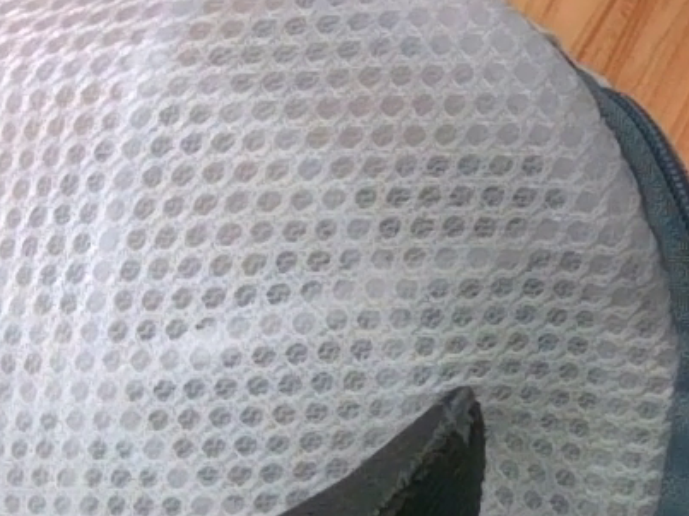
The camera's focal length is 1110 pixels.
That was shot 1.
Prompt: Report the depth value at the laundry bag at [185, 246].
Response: Approx. 0.155 m

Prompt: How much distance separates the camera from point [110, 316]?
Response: Approx. 0.158 m

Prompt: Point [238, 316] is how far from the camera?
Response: Approx. 0.153 m

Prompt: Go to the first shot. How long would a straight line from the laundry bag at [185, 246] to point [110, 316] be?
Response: Approx. 0.014 m

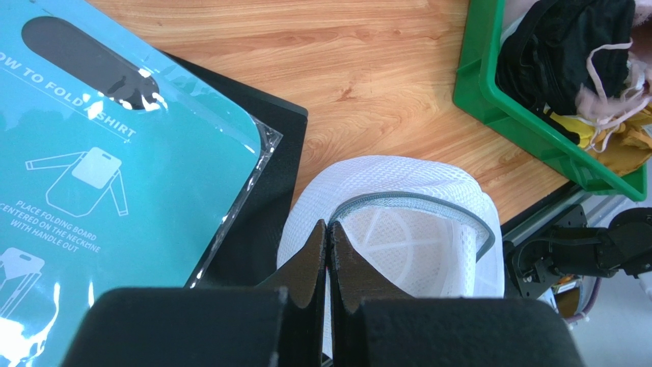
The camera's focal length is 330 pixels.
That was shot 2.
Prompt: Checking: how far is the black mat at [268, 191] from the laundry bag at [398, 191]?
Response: Approx. 0.138 m

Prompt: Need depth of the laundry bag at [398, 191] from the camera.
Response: Approx. 0.160 m

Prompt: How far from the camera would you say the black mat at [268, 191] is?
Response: Approx. 0.269 m

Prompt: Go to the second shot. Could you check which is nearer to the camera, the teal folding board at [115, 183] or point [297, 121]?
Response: The teal folding board at [115, 183]

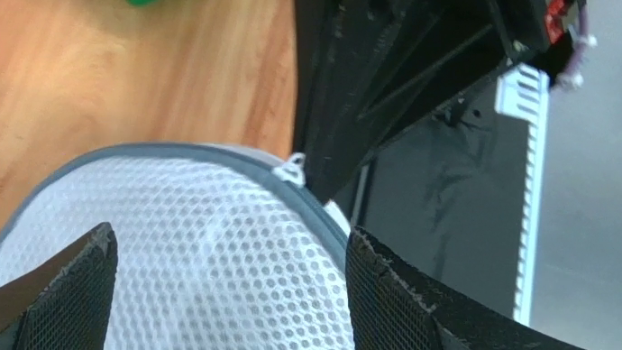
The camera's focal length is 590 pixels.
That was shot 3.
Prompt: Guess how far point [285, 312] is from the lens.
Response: Approx. 0.184 m

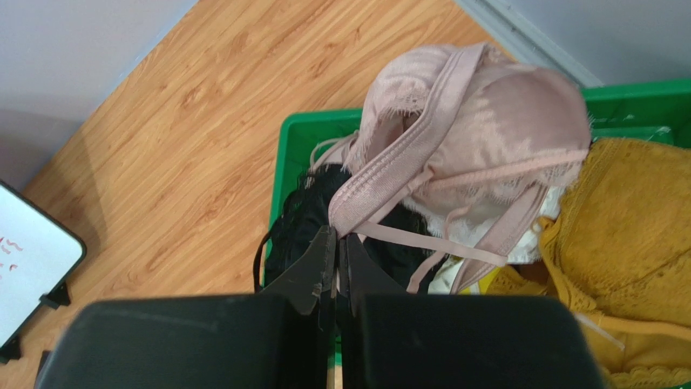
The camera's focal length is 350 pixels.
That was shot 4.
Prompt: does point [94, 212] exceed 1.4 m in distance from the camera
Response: No

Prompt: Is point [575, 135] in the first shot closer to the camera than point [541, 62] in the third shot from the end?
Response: Yes

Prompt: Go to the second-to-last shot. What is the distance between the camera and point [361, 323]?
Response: Approx. 0.131 m

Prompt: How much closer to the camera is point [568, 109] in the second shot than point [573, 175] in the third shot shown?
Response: 0.093 m

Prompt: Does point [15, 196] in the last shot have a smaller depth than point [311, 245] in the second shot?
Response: No

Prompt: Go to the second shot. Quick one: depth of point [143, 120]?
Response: Approx. 0.235 m

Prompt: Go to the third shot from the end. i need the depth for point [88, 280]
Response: Approx. 0.205 m

